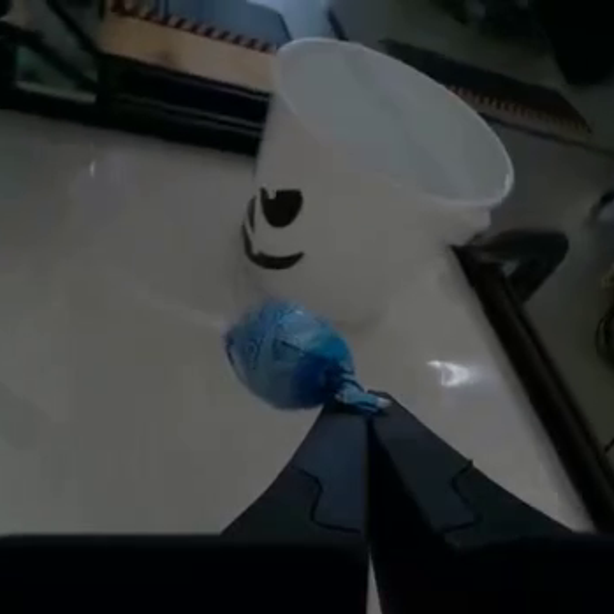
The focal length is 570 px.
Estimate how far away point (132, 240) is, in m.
0.340
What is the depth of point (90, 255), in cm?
32.0
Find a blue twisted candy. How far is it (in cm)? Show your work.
Position in the image: (287, 350)
Edge pixels: (270, 404), (338, 335)
Size in pixels = sqrt((338 - 270)^2 + (404 - 335)^2) = 97 px
Real size: about 2.0 cm
Depth = focal length * real size / size in pixels = 570 * 2.0 / 97 = 11.8 cm
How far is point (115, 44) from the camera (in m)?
0.438
